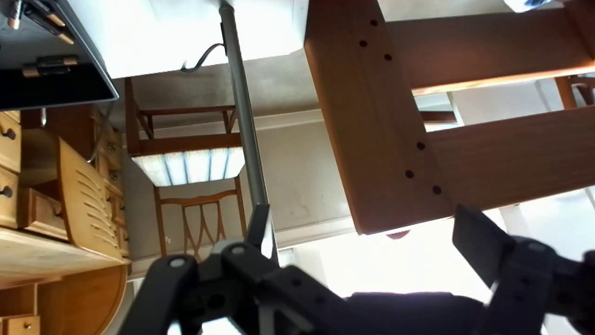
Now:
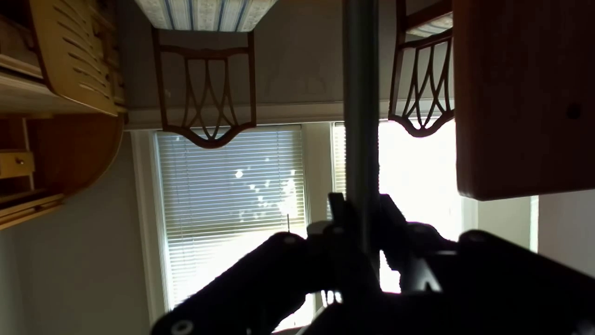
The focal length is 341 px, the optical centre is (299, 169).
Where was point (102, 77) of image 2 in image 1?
[112, 231]
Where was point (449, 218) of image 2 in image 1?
hidden
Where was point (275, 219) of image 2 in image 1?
out of view
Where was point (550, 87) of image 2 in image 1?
[389, 163]
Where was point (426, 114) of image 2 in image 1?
hidden
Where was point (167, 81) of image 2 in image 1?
[167, 229]
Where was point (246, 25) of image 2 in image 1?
[231, 172]
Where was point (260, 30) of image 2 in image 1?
[245, 174]
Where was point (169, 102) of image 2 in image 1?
[169, 247]
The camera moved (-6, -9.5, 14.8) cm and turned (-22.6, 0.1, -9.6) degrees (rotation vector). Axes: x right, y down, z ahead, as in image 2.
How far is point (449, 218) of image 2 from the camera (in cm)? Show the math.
Same point in image 1: hidden, so can't triangulate
Estimated depth ≈ 183.2 cm
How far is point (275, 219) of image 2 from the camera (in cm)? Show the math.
Same point in image 1: out of view, so can't triangulate
Estimated depth ≈ 169.3 cm
